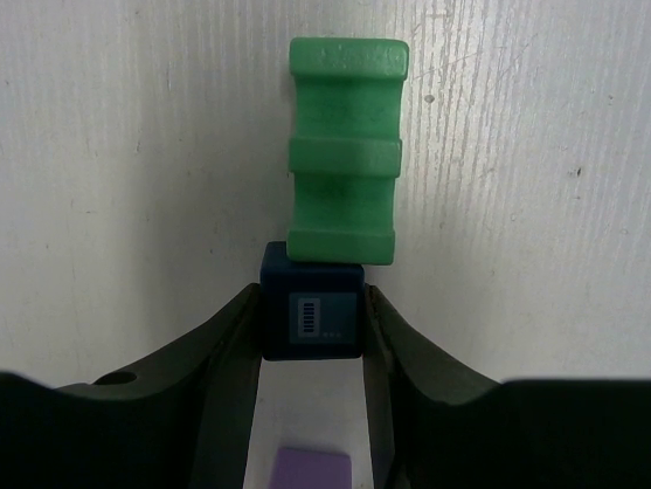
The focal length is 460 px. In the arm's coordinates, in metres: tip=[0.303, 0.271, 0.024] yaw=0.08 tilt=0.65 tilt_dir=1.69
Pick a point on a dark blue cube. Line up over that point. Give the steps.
Dark blue cube: at (312, 315)
Spot straight below the gripper: (314, 296)
Gap right in the image ≈ 0.001 m
Gap up in the image ≈ 0.001 m
Image right, in the arm's axes = (cos(yaw), sin(yaw)) = (cos(0.08), sin(0.08)) = (0.997, 0.080)
Image up, in the arm's axes = (-sin(yaw), cos(yaw)) = (-0.080, 0.997)
Move = gap right × image right + gap up × image up = 0.001 × (0.997, 0.080) + 0.001 × (-0.080, 0.997) = (0.001, 0.001) m
Target = tip + move = (0.303, 0.271) + (0.001, 0.001) = (0.304, 0.272) m
Length of the move = √(0.001² + 0.001²) = 0.001 m
Lined up already (within 0.02 m)? 0.001 < 0.02, so yes
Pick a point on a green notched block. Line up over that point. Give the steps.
Green notched block: at (346, 151)
Spot straight below the gripper: (314, 296)
Gap right in the image ≈ 0.010 m
Gap up in the image ≈ 0.047 m
Image right, in the arm's axes = (cos(yaw), sin(yaw)) = (cos(0.08), sin(0.08)) = (0.997, 0.080)
Image up, in the arm's axes = (-sin(yaw), cos(yaw)) = (-0.080, 0.997)
Move = gap right × image right + gap up × image up = 0.010 × (0.997, 0.080) + 0.047 × (-0.080, 0.997) = (0.006, 0.048) m
Target = tip + move = (0.303, 0.271) + (0.006, 0.048) = (0.309, 0.319) m
Length of the move = √(0.006² + 0.048²) = 0.048 m
Lined up already (within 0.02 m)? 0.048 ≥ 0.02, so no
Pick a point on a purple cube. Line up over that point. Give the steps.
Purple cube: at (310, 484)
Spot straight below the gripper: (314, 296)
Gap right in the image ≈ -0.001 m
Gap up in the image ≈ -0.071 m
Image right, in the arm's axes = (cos(yaw), sin(yaw)) = (cos(0.08), sin(0.08)) = (0.997, 0.080)
Image up, in the arm's axes = (-sin(yaw), cos(yaw)) = (-0.080, 0.997)
Move = gap right × image right + gap up × image up = -0.001 × (0.997, 0.080) + (-0.071) × (-0.080, 0.997) = (0.005, -0.071) m
Target = tip + move = (0.303, 0.271) + (0.005, -0.071) = (0.308, 0.200) m
Length of the move = √(0.005² + (-0.071)²) = 0.071 m
Lined up already (within 0.02 m)? 0.071 ≥ 0.02, so no
